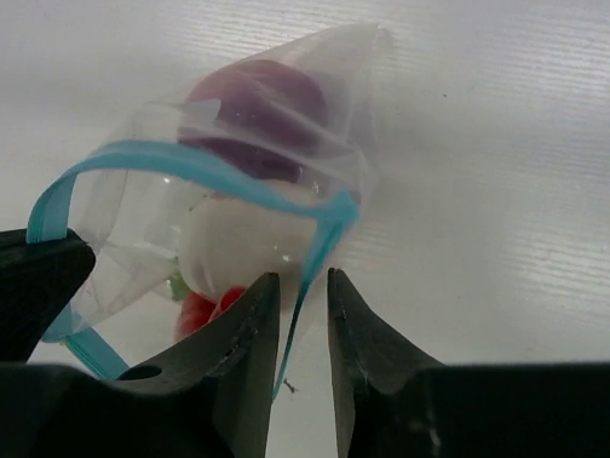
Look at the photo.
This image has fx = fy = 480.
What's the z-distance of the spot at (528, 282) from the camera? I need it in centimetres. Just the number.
27.0
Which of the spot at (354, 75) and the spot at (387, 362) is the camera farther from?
spot at (354, 75)
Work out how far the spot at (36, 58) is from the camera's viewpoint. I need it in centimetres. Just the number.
32.4
